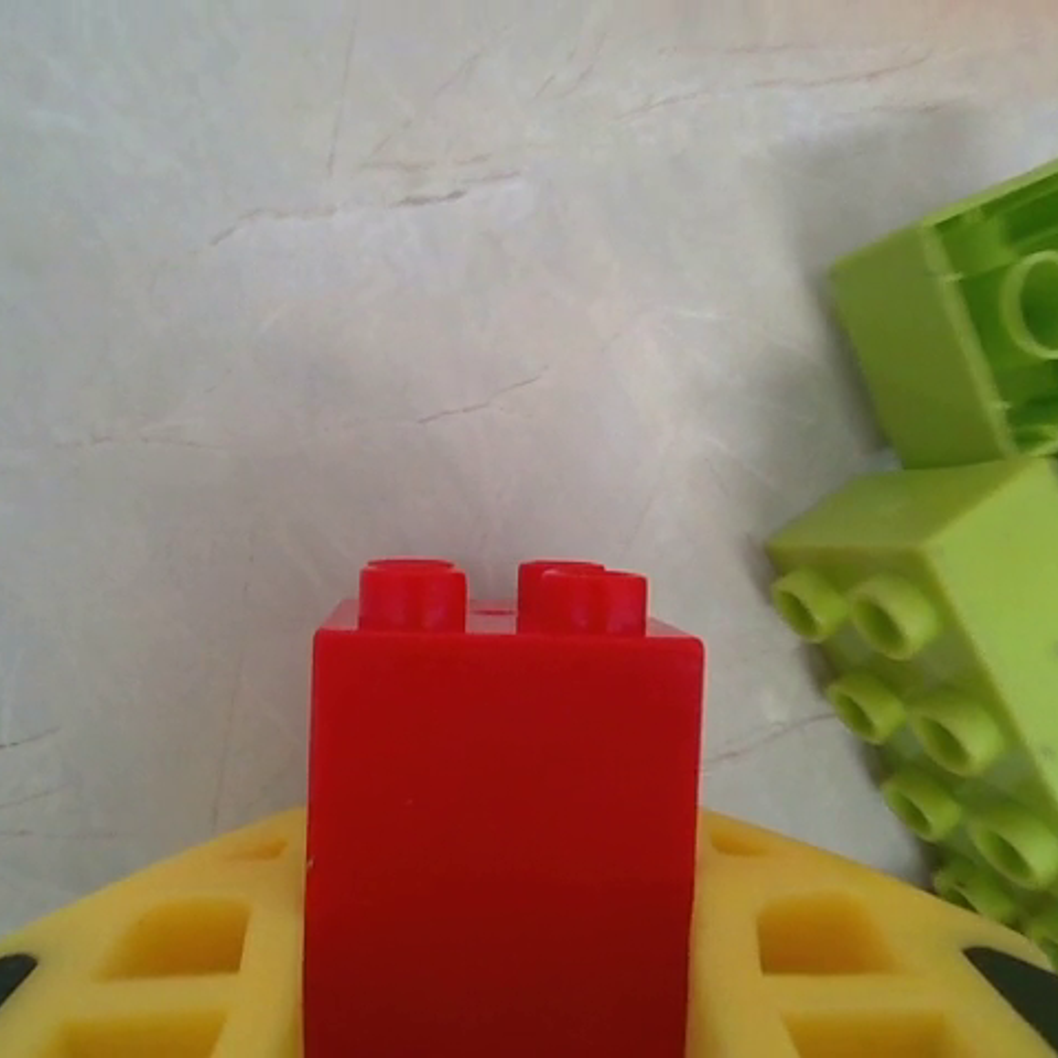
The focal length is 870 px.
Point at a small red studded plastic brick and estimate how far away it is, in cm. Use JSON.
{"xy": [508, 750], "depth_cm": 6.4}
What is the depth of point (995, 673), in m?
0.091
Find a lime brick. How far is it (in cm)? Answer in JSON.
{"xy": [997, 673], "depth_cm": 9.1}
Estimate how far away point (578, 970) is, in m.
0.064
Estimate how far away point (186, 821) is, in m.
0.102
